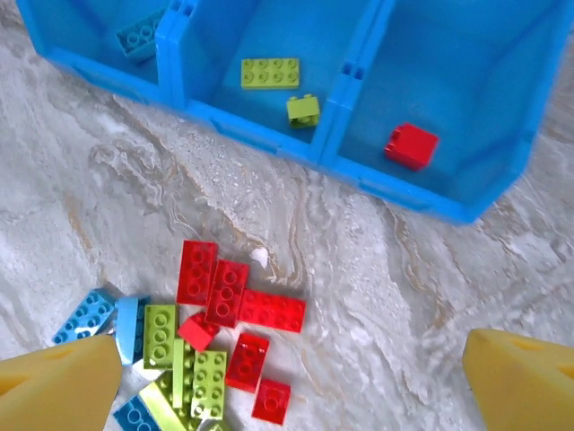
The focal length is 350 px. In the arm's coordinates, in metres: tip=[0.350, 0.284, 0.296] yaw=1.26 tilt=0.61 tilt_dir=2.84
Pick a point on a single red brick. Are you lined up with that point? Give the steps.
Single red brick: at (412, 145)
Going straight down, the gripper lands at: (293, 295)
Gap right in the picture ≈ 0.122 m
Gap up in the picture ≈ 0.146 m
Picture right, in the arm's axes = (cos(yaw), sin(yaw)) = (cos(1.26), sin(1.26)) = (0.306, 0.952)
Picture up, in the arm's axes = (-sin(yaw), cos(yaw)) = (-0.952, 0.306)
Move = gap right * picture right + gap up * picture up = 0.122 * (0.306, 0.952) + 0.146 * (-0.952, 0.306) = (-0.102, 0.161) m
Target = tip + move = (0.350, 0.284) + (-0.102, 0.161) = (0.248, 0.445) m
Length of the move = sqrt((-0.102)^2 + 0.161^2) = 0.191 m
Lined up (within 0.02 m)? 0.191 >= 0.02, so no
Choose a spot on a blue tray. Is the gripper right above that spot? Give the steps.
Blue tray: at (242, 127)
Going straight down, the gripper lands at: (293, 295)
Gap right in the picture ≈ -0.045 m
Gap up in the picture ≈ 0.160 m
Picture right, in the arm's axes = (cos(yaw), sin(yaw)) = (cos(1.26), sin(1.26)) = (0.306, 0.952)
Picture up, in the arm's axes = (-sin(yaw), cos(yaw)) = (-0.952, 0.306)
Move = gap right * picture right + gap up * picture up = -0.045 * (0.306, 0.952) + 0.160 * (-0.952, 0.306) = (-0.166, 0.006) m
Target = tip + move = (0.350, 0.284) + (-0.166, 0.006) = (0.184, 0.290) m
Length of the move = sqrt((-0.166)^2 + 0.006^2) = 0.166 m
Lined up (within 0.02 m)? 0.166 >= 0.02, so no
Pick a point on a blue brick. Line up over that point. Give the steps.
Blue brick: at (139, 36)
Going straight down, the gripper lands at: (293, 295)
Gap right in the picture ≈ -0.167 m
Gap up in the picture ≈ 0.287 m
Picture right, in the arm's axes = (cos(yaw), sin(yaw)) = (cos(1.26), sin(1.26)) = (0.306, 0.952)
Picture up, in the arm's axes = (-sin(yaw), cos(yaw)) = (-0.952, 0.306)
Move = gap right * picture right + gap up * picture up = -0.167 * (0.306, 0.952) + 0.287 * (-0.952, 0.306) = (-0.324, -0.071) m
Target = tip + move = (0.350, 0.284) + (-0.324, -0.071) = (0.026, 0.213) m
Length of the move = sqrt((-0.324)^2 + (-0.071)^2) = 0.332 m
Lined up before the move (within 0.02 m)? 0.332 >= 0.02, so no
